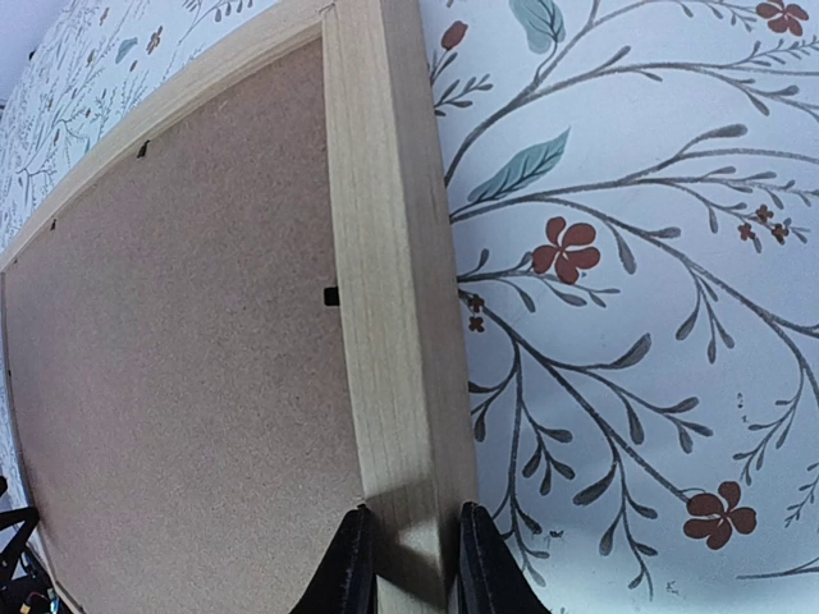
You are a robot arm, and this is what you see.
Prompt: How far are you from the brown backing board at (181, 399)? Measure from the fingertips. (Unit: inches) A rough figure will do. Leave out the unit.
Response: 4

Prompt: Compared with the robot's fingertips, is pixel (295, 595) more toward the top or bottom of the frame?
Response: bottom

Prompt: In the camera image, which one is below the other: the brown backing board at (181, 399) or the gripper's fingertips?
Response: the gripper's fingertips

